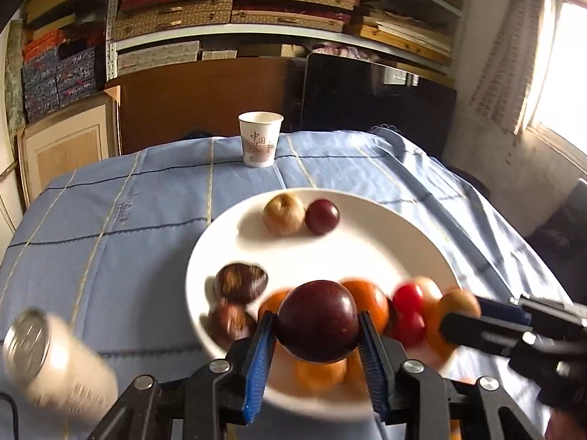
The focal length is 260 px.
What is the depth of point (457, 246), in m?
0.34
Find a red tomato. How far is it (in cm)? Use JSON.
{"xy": [408, 297], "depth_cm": 19.4}
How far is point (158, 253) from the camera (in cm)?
24.7
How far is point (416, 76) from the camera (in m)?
1.07
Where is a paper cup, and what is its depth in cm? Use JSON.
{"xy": [259, 126], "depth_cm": 35.4}
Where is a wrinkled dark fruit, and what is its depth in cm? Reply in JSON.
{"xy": [315, 321], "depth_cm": 10.2}
